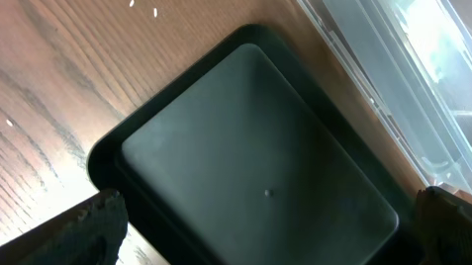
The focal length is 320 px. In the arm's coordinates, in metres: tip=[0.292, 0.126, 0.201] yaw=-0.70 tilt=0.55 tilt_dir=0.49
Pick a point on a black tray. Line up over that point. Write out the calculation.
Black tray: pixel (246, 140)
Where the gripper would land: (217, 139)
Gap right in the picture ≈ 0.027 m
Gap up in the picture ≈ -0.001 m
Picture right, in the arm's axes = (cos(yaw), sin(yaw)) = (cos(-0.70), sin(-0.70)) = (0.765, -0.644)
Picture up, in the arm's axes = (-sin(yaw), cos(yaw)) = (0.644, 0.765)
Move = gap right · picture right + gap up · picture up = 0.027 · (0.765, -0.644) + (-0.001) · (0.644, 0.765) = (0.020, -0.018) m
New position = tip + move = (0.292, 0.126) + (0.020, -0.018) = (0.312, 0.108) m
Distance to move = √(0.020² + (-0.018)²) = 0.027 m
Already lined up (within 0.02 m)? 0.027 ≥ 0.02, so no
